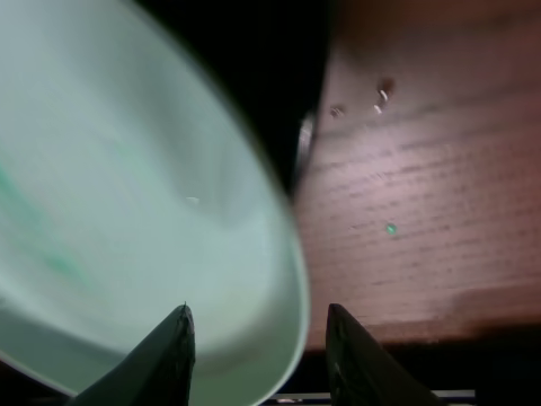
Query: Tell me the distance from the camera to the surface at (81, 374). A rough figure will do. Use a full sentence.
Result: In camera coordinates, the surface at (81, 374) has a depth of 19 centimeters.
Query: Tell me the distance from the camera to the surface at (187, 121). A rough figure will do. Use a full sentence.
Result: In camera coordinates, the surface at (187, 121) has a depth of 11 centimeters.
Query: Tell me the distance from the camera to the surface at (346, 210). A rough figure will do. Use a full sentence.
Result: In camera coordinates, the surface at (346, 210) has a depth of 13 centimeters.
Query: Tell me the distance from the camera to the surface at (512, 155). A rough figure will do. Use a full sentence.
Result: In camera coordinates, the surface at (512, 155) has a depth of 11 centimeters.
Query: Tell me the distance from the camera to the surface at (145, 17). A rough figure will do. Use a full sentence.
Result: In camera coordinates, the surface at (145, 17) has a depth of 10 centimeters.
